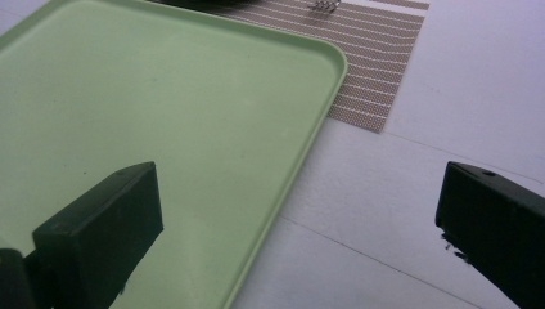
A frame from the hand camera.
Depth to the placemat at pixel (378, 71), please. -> Estimated at 24.3 cm.
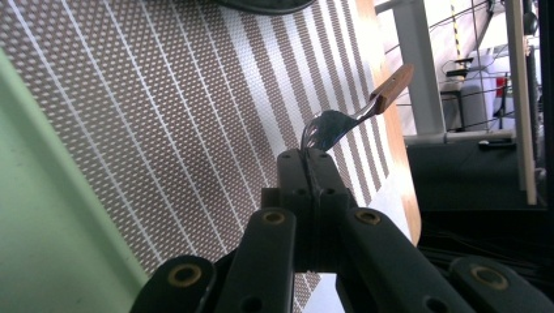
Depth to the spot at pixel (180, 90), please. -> Estimated at 11.1 cm.
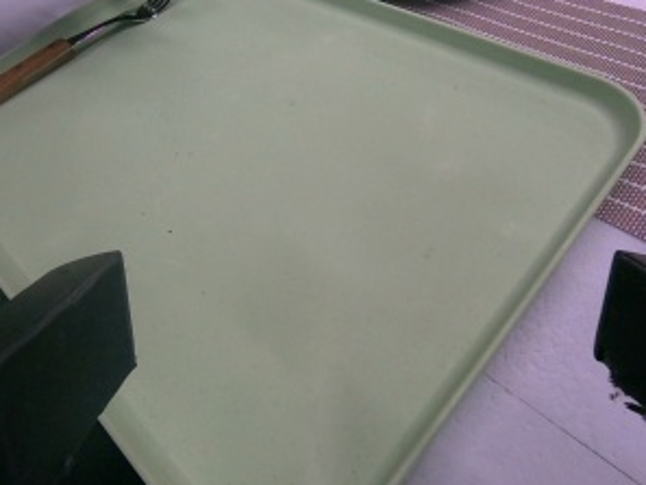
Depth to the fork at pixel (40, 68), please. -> Estimated at 32.5 cm.
